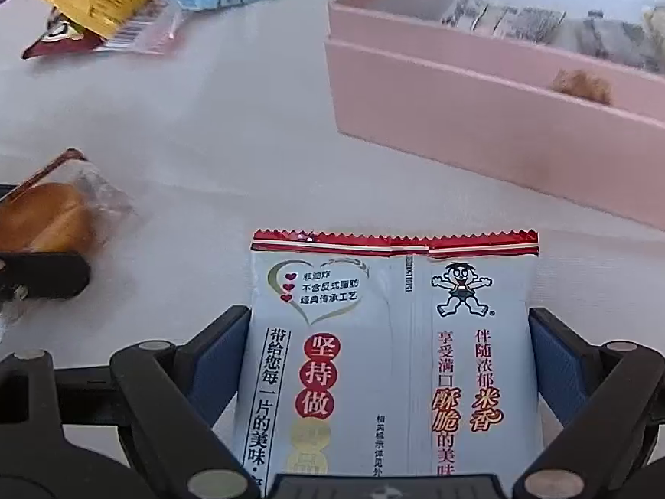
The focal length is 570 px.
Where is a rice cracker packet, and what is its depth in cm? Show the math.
Position in the image: (389, 355)
Edge pixels: (243, 356), (532, 356)
Size in pixels = 532 - 243 = 289 px
Real size: about 6.4 cm
Depth = focal length * real size / size in pixels = 570 * 6.4 / 289 = 12.6 cm
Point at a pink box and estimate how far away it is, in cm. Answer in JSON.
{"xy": [562, 125], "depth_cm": 20.7}
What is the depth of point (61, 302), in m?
0.202
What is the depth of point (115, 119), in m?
0.285
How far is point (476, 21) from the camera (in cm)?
33.1
